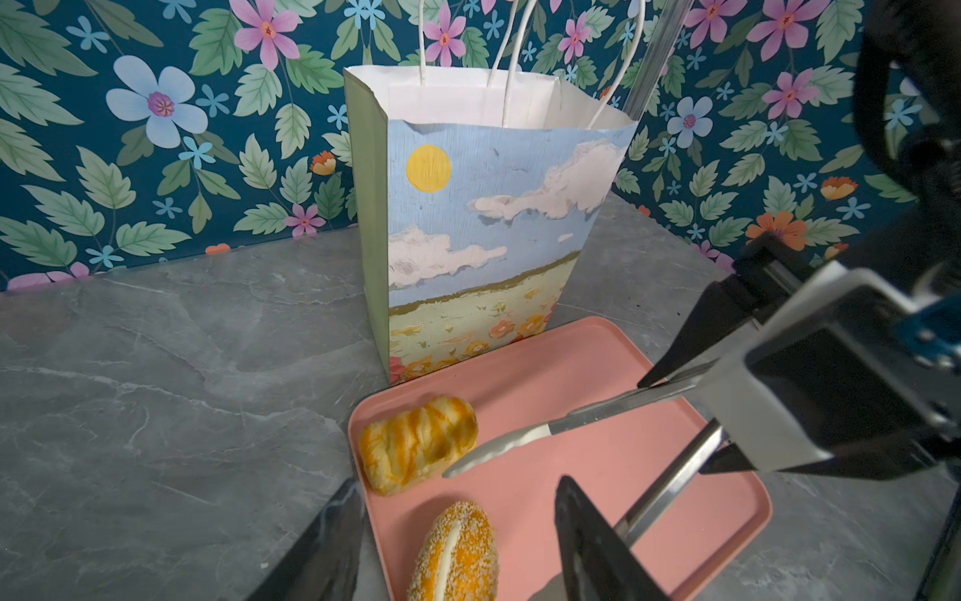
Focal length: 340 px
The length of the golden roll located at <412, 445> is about 10.6 centimeters.
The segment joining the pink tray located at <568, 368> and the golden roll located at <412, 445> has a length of 22.8 centimeters.
